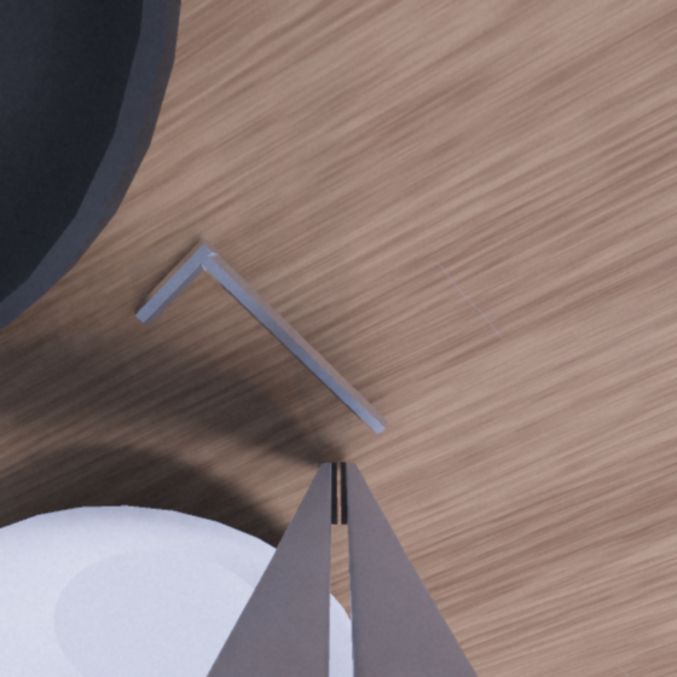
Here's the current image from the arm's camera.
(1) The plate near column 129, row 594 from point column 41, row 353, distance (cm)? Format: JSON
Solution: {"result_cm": 9.2}
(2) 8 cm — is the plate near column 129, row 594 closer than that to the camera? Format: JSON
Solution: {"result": false}
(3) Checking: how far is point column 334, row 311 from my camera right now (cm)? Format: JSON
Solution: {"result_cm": 12.3}
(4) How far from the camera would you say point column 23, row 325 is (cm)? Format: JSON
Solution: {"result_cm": 12.4}
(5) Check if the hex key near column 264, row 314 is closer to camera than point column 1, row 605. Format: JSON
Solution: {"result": true}
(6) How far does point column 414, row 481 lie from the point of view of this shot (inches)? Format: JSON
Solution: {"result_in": 5.6}
